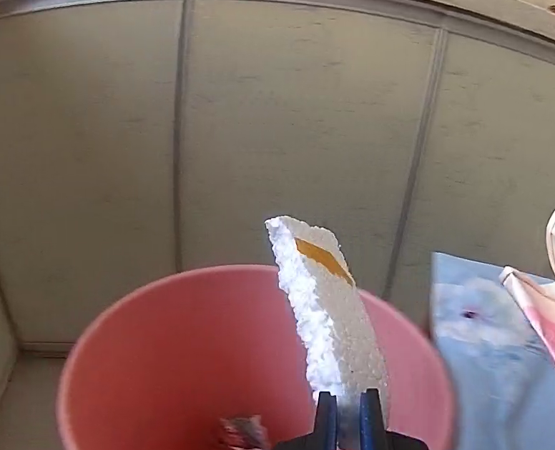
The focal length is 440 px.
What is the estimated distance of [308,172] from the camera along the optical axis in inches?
28.57

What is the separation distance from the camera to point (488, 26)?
24.72 inches

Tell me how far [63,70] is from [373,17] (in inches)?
18.92

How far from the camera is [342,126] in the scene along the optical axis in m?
0.696

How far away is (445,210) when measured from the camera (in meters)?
0.778

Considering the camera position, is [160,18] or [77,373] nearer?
[77,373]

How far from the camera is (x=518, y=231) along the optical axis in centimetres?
81.4

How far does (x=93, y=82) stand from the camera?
624 mm

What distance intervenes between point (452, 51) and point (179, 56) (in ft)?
1.399

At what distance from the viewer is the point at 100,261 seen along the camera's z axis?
75.7 cm

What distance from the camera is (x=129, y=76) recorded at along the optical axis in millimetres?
627

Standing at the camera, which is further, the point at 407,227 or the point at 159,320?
the point at 407,227

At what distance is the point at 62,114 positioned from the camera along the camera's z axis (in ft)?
2.094

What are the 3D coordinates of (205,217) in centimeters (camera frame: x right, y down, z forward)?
(-12.2, -1.4, 74.4)

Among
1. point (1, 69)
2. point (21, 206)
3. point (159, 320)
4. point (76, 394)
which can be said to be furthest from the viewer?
point (21, 206)

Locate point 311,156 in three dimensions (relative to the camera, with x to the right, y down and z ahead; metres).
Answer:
(0.053, -0.113, 0.714)

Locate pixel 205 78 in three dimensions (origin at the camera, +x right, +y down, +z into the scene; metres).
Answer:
(-0.114, -0.223, 0.643)

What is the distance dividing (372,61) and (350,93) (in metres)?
0.063

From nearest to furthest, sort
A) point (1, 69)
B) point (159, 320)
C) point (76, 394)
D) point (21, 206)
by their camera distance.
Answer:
point (76, 394) → point (159, 320) → point (1, 69) → point (21, 206)

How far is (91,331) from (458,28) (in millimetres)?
673

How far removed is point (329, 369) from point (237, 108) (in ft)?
1.949

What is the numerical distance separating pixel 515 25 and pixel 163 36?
560mm

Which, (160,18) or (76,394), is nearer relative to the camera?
(76,394)
